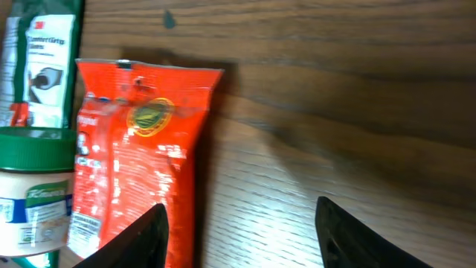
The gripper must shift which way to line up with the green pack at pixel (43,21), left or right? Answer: left
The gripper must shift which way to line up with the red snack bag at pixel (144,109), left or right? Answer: left
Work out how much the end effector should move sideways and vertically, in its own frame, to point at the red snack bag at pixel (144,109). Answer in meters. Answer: left: 0.055 m, up: 0.024 m
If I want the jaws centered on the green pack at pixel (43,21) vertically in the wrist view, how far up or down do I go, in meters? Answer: up: 0.074 m
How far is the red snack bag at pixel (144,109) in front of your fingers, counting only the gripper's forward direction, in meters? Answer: approx. 0.066 m
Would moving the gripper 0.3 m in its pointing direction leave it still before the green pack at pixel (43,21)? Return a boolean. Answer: false
